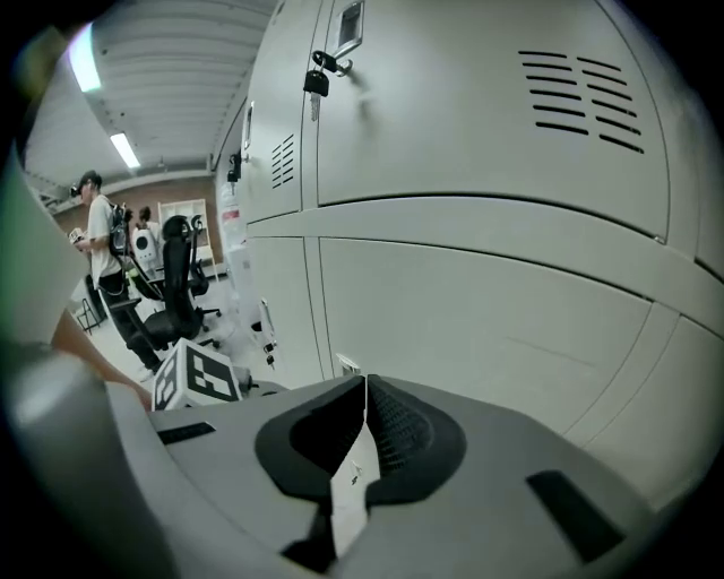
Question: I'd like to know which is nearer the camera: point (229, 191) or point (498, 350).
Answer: point (498, 350)

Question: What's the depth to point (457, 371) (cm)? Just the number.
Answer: 11.6

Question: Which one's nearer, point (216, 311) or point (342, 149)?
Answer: point (342, 149)

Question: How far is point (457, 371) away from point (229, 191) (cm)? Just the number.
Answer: 167.7

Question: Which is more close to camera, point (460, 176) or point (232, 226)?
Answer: point (460, 176)

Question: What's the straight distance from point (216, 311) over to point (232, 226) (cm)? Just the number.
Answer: 163.6

